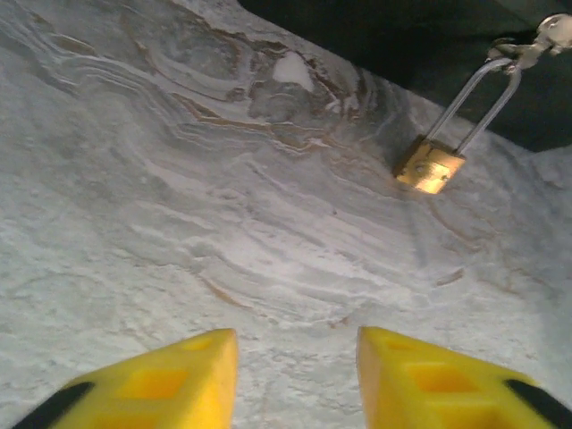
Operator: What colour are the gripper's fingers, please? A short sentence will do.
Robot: The gripper's fingers are mainly yellow.
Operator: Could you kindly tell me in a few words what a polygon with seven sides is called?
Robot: A heptagon
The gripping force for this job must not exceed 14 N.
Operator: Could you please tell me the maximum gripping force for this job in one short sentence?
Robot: The maximum gripping force is 14 N.
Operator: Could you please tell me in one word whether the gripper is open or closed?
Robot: Open
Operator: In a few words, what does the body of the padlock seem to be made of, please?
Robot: Brass or brass-coloured metal
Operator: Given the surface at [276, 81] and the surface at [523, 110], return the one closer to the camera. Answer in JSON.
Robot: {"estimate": "surface at [276, 81]"}
